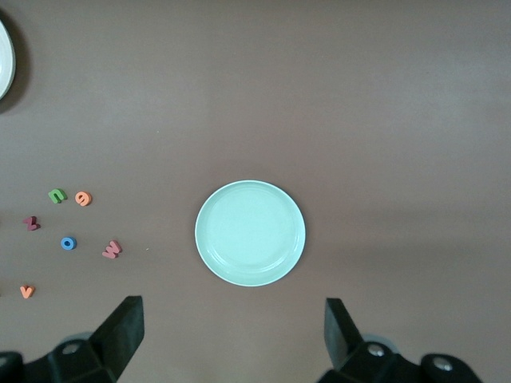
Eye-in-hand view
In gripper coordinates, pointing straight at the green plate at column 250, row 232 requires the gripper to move down.
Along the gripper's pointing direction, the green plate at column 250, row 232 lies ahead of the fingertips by 40.6 cm.
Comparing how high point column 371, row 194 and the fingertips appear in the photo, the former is higher.
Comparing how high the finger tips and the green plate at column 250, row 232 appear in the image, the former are lower.
